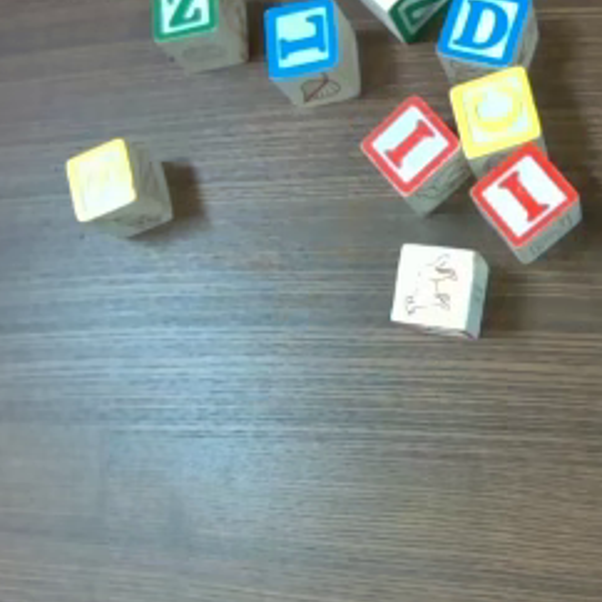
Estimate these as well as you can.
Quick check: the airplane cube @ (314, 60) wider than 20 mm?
yes

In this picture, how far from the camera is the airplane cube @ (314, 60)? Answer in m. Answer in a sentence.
The estimated depth of the airplane cube @ (314, 60) from the camera is 0.32 m.

